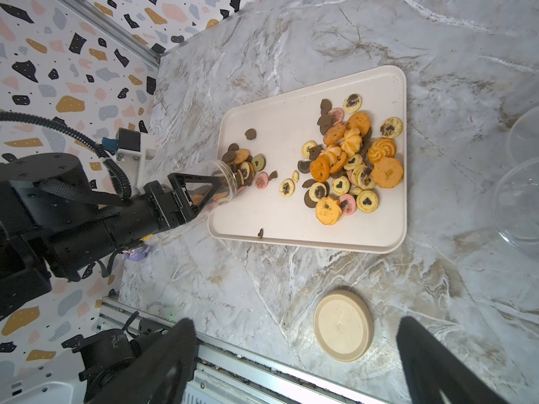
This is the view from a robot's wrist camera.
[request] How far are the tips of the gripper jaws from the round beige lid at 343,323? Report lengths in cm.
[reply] 24.4
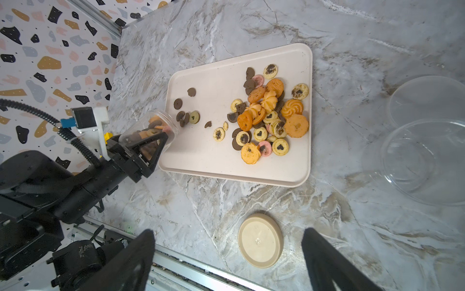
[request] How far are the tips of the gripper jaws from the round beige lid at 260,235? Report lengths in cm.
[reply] 23.1
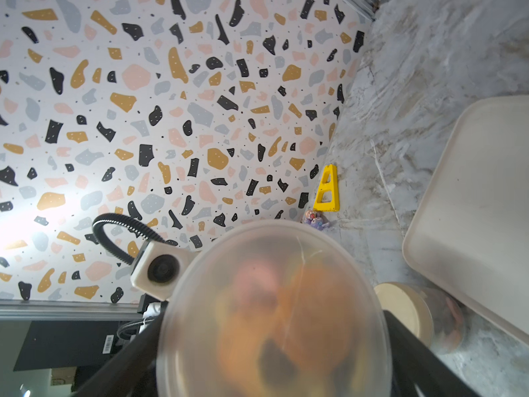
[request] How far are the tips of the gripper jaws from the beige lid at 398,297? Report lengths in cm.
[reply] 25.9
